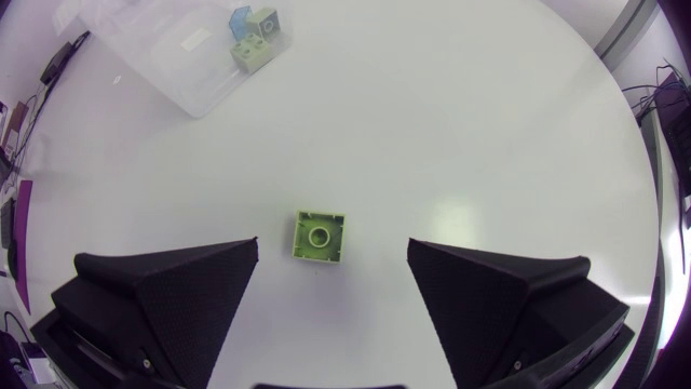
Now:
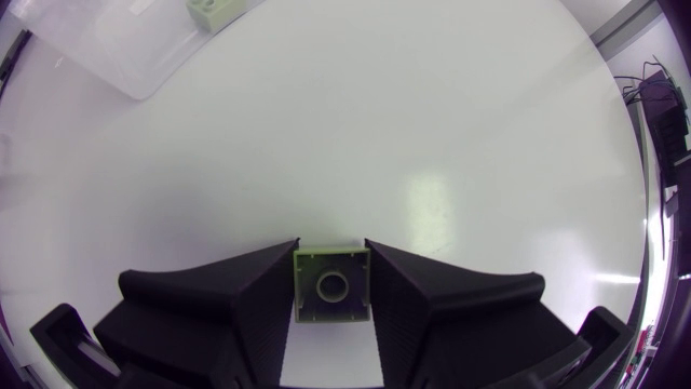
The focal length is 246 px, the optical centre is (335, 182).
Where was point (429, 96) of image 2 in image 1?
[404, 118]
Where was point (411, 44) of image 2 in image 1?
[395, 79]
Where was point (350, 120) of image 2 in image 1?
[342, 137]
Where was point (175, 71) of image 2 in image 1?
[223, 100]
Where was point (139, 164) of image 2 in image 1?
[195, 162]
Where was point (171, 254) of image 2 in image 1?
[212, 223]
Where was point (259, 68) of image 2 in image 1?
[283, 101]
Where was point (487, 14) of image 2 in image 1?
[471, 44]
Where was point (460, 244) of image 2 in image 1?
[424, 228]
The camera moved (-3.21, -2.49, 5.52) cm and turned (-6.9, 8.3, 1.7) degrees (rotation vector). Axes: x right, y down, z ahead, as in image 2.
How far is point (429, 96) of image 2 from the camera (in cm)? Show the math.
Match in image 1: (404, 118)
Lens distortion: too large to triangulate
Depth ≈ 14.3 cm
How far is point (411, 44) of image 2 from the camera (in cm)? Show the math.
Match in image 1: (395, 79)
Lens distortion: too large to triangulate
Depth ≈ 15.1 cm
